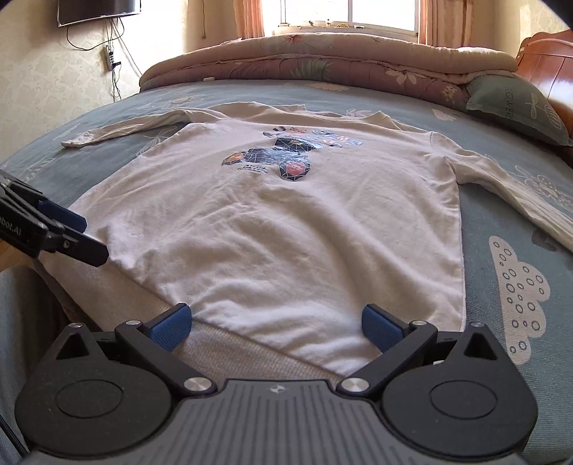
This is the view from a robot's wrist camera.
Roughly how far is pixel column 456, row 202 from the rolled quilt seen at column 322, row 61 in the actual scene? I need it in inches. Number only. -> 36.0
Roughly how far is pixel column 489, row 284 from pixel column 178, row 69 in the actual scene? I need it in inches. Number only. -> 61.0
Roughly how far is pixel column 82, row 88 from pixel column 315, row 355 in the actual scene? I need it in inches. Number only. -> 83.2
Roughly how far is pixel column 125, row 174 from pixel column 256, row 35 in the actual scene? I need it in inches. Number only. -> 103.4
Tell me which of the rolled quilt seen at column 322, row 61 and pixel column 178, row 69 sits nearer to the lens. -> rolled quilt seen at column 322, row 61
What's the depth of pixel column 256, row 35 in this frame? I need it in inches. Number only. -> 79.7
